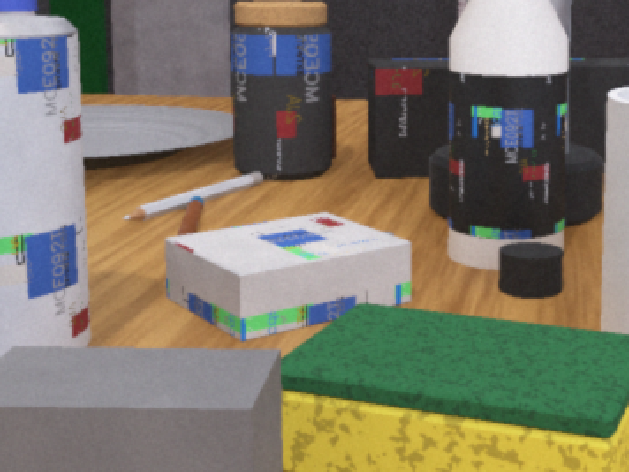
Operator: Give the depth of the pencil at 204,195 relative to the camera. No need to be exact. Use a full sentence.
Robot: In camera coordinates, the pencil at 204,195 has a depth of 649 millimeters.
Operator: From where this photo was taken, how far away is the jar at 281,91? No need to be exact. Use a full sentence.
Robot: In this image, the depth of the jar at 281,91 is roughly 689 millimeters.
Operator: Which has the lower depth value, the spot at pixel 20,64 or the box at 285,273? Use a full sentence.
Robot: Checking the spot at pixel 20,64 against the box at 285,273, the one with less depth is the spot at pixel 20,64.
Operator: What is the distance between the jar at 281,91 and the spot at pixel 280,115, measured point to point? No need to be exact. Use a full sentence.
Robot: Measured point to point, the jar at 281,91 and the spot at pixel 280,115 are 16 millimeters apart.
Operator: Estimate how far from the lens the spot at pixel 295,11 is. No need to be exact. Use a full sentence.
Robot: Measured from the camera, the spot at pixel 295,11 is 681 millimeters away.
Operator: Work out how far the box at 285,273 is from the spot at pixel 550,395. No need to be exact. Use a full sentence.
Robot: The actual distance between the box at 285,273 and the spot at pixel 550,395 is close to 162 millimeters.
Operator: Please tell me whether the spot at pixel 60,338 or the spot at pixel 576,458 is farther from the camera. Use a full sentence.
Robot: Given the spot at pixel 60,338 and the spot at pixel 576,458, the farther one from the lens is the spot at pixel 60,338.
